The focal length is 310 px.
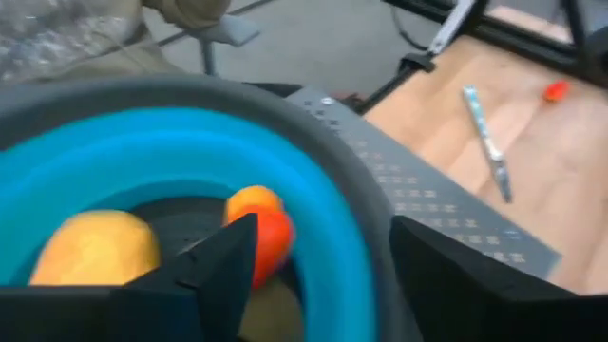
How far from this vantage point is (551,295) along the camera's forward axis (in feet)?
0.18

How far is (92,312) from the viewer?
3.4cm

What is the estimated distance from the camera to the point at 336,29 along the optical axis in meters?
2.33

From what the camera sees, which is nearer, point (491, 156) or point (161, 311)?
point (161, 311)

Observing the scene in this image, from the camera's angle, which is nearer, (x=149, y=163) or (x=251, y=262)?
(x=251, y=262)

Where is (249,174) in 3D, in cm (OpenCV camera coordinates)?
(-3.1, 0.1, 17.9)

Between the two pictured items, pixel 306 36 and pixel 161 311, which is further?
pixel 306 36

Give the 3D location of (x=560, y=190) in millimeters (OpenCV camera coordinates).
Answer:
(348, 23, 408)

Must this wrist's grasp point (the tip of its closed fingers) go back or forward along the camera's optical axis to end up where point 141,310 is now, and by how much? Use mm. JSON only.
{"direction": "back", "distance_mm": 68}

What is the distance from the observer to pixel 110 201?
0.17 m

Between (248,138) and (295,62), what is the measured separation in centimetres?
202.0

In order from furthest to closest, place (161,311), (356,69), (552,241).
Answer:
(356,69) > (552,241) > (161,311)

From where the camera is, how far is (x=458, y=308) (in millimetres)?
68

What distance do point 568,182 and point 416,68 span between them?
0.30 meters

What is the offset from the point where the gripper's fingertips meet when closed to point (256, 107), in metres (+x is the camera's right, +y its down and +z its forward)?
(-0.038, -0.058, 0.079)

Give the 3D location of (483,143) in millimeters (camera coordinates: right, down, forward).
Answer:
(271, -44, 457)

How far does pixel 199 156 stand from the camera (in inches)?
7.14

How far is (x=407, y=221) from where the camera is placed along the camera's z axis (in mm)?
98

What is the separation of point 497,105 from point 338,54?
177.2cm

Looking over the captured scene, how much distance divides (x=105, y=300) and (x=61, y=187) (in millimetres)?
167

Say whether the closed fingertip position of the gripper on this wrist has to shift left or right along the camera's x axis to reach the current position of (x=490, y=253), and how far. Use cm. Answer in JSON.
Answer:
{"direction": "right", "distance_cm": 10.7}

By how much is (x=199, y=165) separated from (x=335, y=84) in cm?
186.4

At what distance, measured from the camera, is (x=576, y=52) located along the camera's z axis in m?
0.54

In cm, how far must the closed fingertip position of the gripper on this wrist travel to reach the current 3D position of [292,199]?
6.0

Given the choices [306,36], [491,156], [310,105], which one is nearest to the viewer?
[310,105]

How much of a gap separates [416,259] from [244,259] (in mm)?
48

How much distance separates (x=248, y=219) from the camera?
0.320 ft
